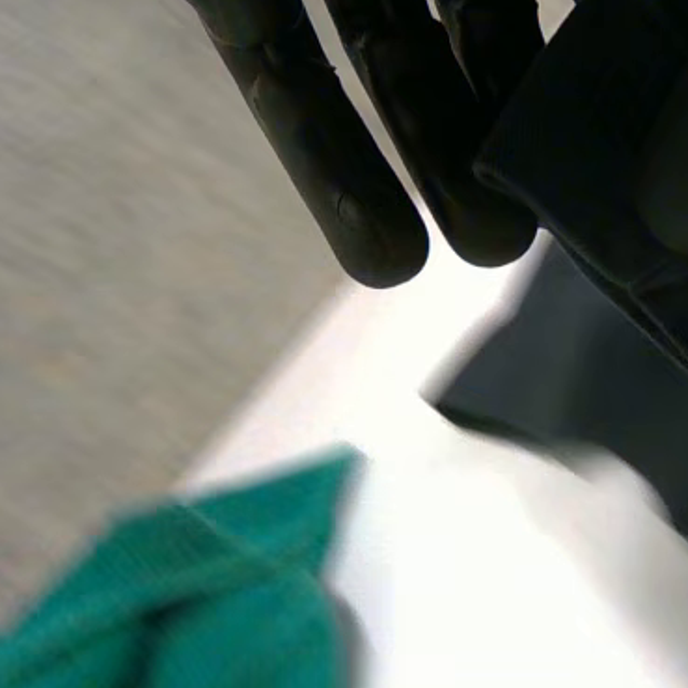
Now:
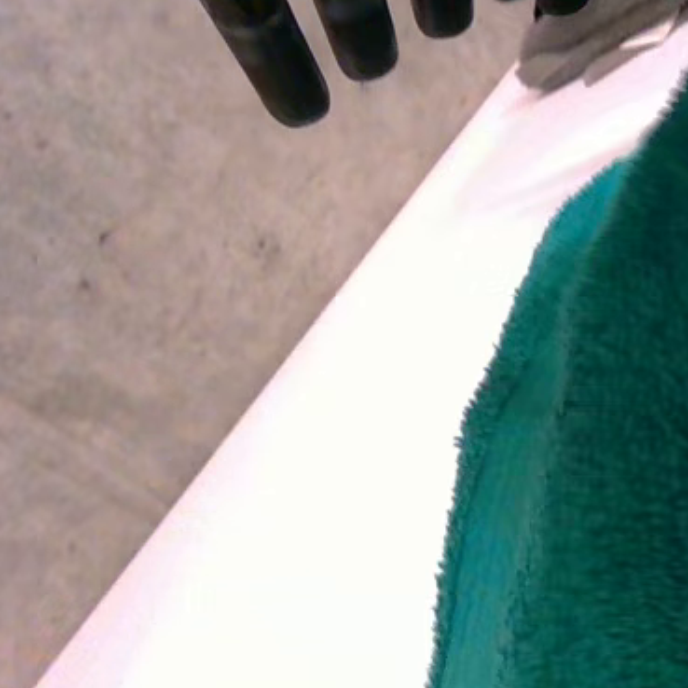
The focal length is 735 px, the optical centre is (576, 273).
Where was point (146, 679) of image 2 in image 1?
[420, 294]
